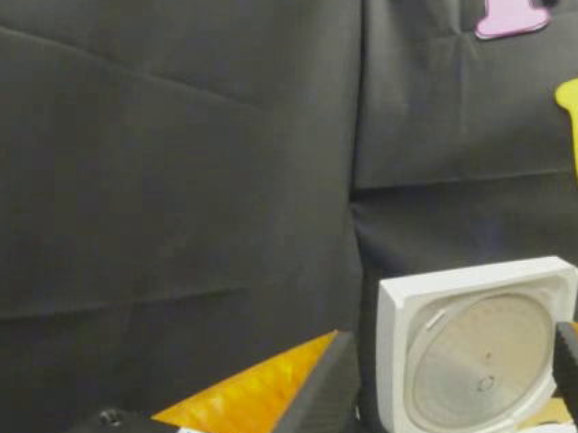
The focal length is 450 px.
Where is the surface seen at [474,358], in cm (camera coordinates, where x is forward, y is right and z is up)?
(44.0, 19.2, -19.1)

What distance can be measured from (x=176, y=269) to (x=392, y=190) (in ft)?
1.910

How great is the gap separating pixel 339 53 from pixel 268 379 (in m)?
1.195

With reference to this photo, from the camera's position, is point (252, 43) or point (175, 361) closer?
point (175, 361)

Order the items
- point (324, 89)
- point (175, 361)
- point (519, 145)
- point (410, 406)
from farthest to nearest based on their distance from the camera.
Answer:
point (324, 89) → point (519, 145) → point (175, 361) → point (410, 406)

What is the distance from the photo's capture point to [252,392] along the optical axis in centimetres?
12.1

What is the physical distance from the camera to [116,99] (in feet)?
2.152

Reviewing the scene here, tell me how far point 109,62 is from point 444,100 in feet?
2.546

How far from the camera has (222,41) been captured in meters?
0.829

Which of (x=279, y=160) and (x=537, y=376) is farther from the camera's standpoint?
(x=279, y=160)

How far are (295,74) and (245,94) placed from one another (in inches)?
7.94

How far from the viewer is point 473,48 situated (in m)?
0.938

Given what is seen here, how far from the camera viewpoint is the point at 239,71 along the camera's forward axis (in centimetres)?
87.7

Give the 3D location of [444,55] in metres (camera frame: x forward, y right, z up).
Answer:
(1.000, 0.388, 0.473)

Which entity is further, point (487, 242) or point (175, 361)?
point (487, 242)

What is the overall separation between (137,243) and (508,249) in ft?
2.391

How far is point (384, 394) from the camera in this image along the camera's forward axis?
0.425 meters

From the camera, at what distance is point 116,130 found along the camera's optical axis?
0.664 meters

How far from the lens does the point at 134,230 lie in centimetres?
69.5

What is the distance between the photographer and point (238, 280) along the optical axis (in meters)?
0.868

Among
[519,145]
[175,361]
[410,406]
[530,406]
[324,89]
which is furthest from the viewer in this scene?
[324,89]

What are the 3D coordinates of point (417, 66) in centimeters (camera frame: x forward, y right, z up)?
(105.7, 32.9, 45.4)

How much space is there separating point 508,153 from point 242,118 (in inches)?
23.06
